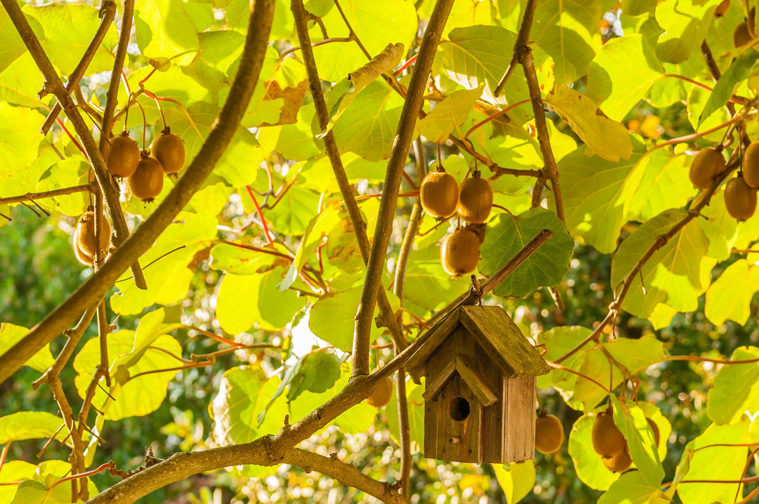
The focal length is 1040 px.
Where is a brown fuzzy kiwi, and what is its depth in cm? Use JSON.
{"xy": [439, 194], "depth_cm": 125.6}
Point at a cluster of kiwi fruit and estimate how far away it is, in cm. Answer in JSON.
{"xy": [467, 209], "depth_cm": 127.4}
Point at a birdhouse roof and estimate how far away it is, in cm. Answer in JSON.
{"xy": [489, 339], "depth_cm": 110.8}
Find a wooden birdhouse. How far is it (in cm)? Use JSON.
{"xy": [479, 388], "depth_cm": 113.9}
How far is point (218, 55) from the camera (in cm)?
134.2
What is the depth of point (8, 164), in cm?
131.0
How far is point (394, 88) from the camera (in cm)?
132.1
